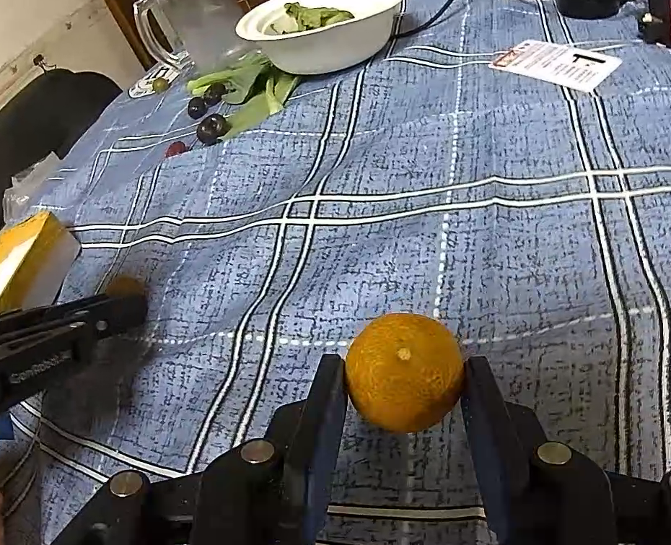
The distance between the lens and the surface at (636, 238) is 15 cm.
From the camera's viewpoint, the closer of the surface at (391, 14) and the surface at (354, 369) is the surface at (354, 369).
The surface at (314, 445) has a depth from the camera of 8 cm.
